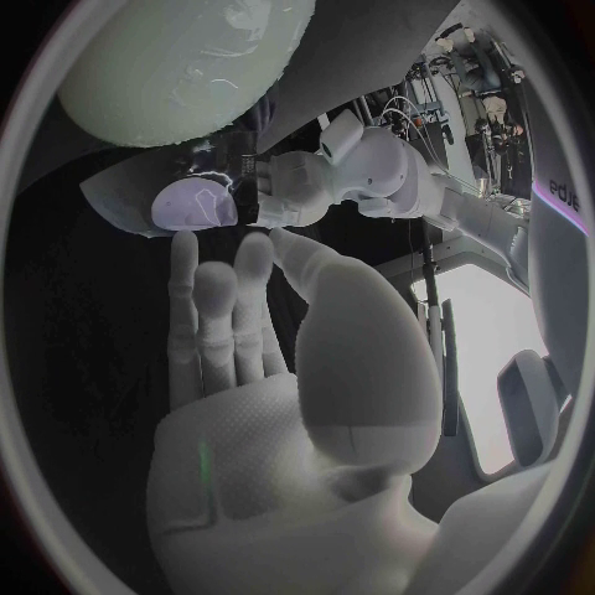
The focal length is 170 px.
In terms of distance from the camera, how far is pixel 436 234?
2058mm

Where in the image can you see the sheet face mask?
[186, 205]

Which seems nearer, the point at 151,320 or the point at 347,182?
the point at 347,182

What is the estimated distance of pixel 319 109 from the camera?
417 millimetres

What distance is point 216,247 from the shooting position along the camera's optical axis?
0.728 meters

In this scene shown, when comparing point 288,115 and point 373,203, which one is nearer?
point 373,203

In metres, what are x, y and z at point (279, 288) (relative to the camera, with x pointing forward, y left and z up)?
(1.211, 0.096, 0.049)

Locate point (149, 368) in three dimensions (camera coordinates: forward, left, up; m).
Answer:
(0.374, 0.431, -0.174)

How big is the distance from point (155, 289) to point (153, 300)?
3.1 cm

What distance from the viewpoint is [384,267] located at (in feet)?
8.375

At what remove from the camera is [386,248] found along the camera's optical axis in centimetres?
255.5

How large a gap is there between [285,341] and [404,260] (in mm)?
2355

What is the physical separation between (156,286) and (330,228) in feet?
8.819

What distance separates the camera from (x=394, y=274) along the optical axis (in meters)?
2.276

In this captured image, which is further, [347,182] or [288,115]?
[288,115]

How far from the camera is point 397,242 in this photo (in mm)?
2438

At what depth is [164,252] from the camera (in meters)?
0.475

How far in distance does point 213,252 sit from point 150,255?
30.9 cm
